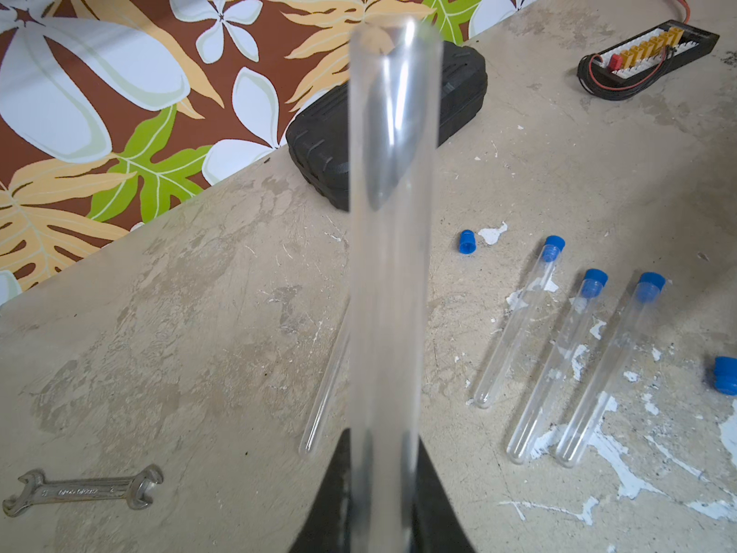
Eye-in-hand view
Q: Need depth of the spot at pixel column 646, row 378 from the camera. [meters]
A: 0.219 meters
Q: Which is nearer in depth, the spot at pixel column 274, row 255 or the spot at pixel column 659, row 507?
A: the spot at pixel column 659, row 507
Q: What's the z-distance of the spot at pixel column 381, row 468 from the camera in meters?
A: 0.066 meters
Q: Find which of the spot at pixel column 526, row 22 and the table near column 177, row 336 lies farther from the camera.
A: the spot at pixel column 526, row 22
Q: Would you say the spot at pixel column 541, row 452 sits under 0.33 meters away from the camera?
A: yes
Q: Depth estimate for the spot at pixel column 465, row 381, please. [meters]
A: 0.248 meters
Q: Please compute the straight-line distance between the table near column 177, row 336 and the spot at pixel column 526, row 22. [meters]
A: 0.681 meters
